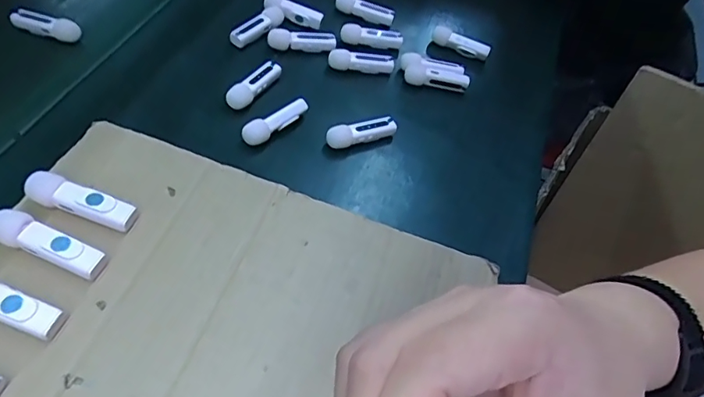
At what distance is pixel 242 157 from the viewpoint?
1.358ft

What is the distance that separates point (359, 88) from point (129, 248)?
0.876ft

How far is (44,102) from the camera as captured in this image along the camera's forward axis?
41.7 centimetres

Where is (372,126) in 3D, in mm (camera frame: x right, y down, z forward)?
(18, -64, 444)

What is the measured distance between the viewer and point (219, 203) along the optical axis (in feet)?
1.07

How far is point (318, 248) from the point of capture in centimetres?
32.1

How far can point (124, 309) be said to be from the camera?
0.28 metres

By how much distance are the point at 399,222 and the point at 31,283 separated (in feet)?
0.83

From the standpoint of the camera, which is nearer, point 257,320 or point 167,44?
point 257,320

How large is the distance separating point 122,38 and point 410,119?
0.29m

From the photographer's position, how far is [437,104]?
0.49 m

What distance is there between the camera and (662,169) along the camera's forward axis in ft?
2.07

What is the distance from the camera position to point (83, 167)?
0.33 m

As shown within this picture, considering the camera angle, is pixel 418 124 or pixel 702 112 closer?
pixel 418 124

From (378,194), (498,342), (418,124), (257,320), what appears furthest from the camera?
(418,124)

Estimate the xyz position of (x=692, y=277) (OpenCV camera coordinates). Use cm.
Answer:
(20.8, 4.8, 30.4)

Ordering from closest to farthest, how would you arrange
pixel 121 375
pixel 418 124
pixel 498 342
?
pixel 498 342
pixel 121 375
pixel 418 124

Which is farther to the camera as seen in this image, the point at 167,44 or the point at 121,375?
the point at 167,44

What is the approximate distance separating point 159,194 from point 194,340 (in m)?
0.10

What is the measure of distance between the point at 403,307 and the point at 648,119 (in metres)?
0.47

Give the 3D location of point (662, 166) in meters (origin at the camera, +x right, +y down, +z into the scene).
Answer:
(0.393, -0.040, 0.629)

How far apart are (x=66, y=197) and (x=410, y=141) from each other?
28.8cm

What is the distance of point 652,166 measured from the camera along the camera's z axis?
635 mm
